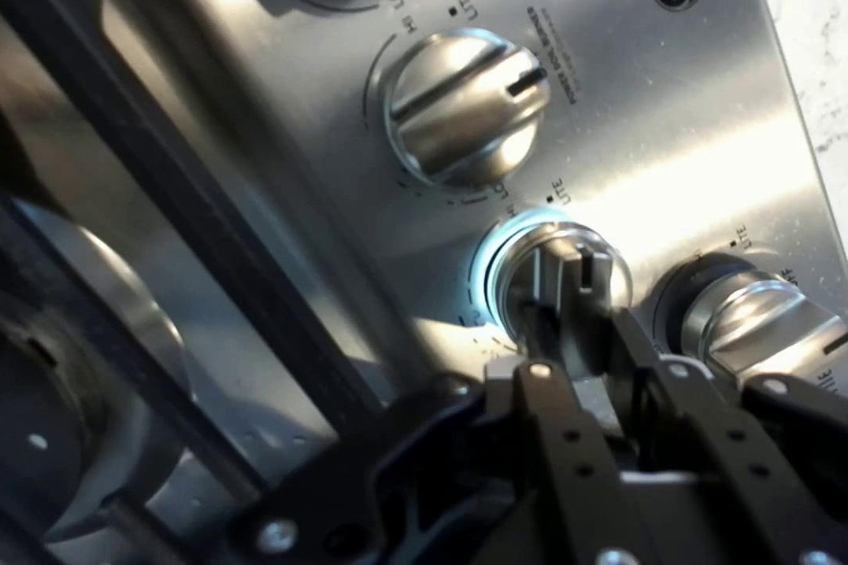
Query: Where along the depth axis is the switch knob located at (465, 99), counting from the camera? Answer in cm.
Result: 13.6
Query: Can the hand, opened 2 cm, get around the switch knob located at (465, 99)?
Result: no
